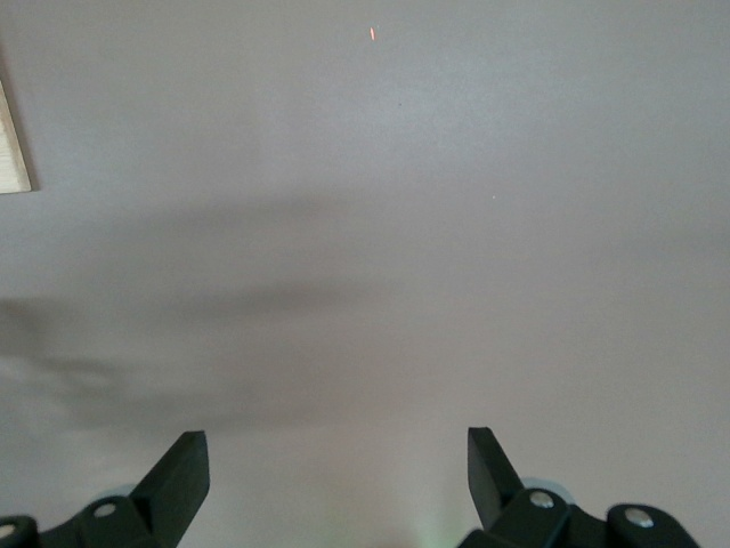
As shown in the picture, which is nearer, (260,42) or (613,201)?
(260,42)

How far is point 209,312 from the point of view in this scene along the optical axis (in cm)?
57.0

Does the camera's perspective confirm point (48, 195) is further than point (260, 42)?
Yes

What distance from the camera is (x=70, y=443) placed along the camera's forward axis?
0.622 m

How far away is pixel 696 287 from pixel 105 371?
788 mm

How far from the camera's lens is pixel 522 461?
636 millimetres

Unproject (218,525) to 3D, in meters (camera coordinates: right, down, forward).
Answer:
(-0.227, 0.379, 0.664)

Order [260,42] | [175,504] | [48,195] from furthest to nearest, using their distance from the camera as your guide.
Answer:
[48,195]
[260,42]
[175,504]

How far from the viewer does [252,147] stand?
1.690 ft

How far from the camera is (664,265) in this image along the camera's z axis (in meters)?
0.557

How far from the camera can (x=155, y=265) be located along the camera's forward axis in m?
0.553

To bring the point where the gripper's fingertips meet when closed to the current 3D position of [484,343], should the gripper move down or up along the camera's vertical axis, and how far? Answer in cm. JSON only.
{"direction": "down", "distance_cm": 2.9}

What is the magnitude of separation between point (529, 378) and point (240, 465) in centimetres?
42.8

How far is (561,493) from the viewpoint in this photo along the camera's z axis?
0.651 m

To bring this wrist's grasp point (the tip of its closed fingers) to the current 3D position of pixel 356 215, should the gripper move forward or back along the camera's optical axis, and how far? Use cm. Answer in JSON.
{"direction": "forward", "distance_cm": 37.4}

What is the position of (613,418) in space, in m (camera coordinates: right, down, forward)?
(0.346, 0.201, 0.617)

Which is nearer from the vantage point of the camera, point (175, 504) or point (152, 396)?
point (175, 504)

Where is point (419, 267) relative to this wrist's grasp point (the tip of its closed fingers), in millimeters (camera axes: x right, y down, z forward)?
(75, -70, 392)

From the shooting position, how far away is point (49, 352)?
1.915 feet

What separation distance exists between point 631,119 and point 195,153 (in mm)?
510

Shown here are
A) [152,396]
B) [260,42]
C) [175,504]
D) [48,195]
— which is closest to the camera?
[175,504]

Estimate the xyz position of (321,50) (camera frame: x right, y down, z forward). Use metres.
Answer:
(-0.052, -0.250, 0.487)

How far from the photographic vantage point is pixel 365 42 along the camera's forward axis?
48.5cm

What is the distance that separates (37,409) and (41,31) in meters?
0.481

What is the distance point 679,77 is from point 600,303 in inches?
10.87

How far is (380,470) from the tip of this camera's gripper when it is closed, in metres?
0.526

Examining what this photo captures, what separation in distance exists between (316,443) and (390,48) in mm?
519
